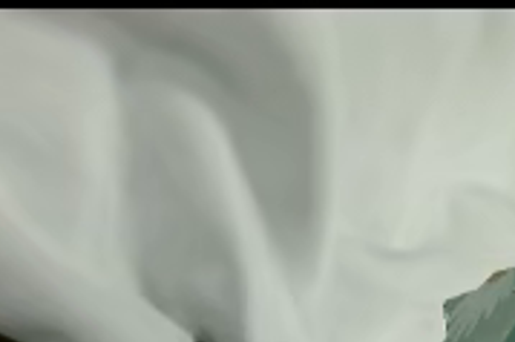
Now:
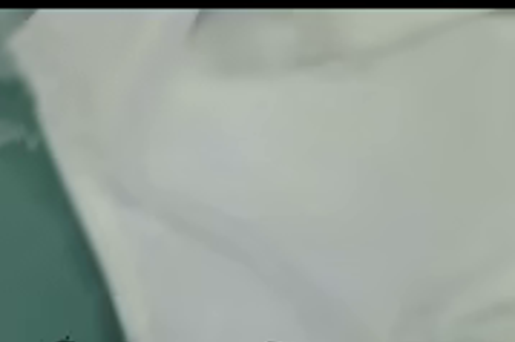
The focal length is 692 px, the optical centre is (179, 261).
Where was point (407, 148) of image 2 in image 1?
out of view
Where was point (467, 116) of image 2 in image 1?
out of view
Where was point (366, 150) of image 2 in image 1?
out of view
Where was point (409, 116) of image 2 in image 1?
out of view
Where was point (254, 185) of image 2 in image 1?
out of view
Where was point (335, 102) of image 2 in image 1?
out of view
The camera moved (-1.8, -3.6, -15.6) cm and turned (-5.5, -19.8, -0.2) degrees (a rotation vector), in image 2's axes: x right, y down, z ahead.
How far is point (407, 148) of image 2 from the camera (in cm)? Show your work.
Match in image 1: out of view, so can't triangulate
Depth ≈ 27.0 cm
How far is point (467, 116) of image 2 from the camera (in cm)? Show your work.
Match in image 1: out of view, so can't triangulate
Depth ≈ 27.4 cm
